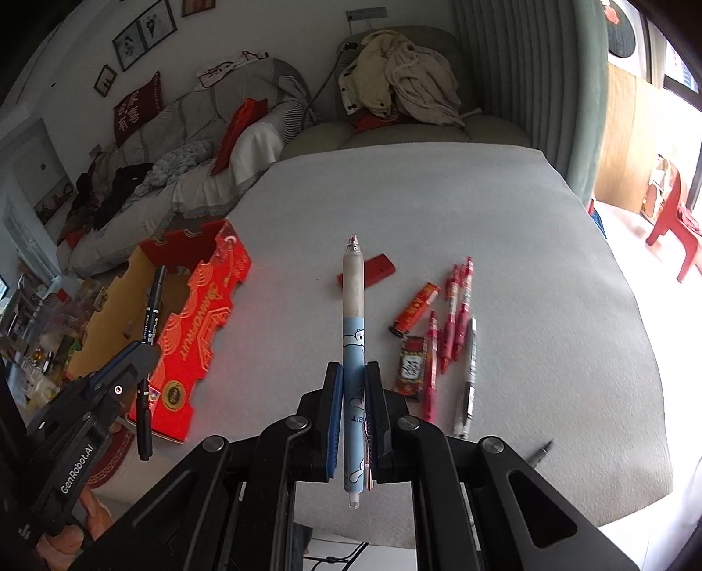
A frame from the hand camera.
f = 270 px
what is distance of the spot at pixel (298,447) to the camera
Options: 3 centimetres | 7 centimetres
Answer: 7 centimetres
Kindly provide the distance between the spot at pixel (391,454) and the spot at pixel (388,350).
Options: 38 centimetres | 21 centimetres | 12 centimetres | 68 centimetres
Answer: 21 centimetres
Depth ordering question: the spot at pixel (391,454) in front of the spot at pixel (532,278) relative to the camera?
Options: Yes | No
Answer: Yes
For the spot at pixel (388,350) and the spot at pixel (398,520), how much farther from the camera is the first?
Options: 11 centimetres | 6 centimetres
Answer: 11 centimetres
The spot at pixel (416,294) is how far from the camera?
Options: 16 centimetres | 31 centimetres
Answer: 31 centimetres
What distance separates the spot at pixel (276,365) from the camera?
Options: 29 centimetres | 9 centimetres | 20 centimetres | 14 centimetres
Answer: 29 centimetres
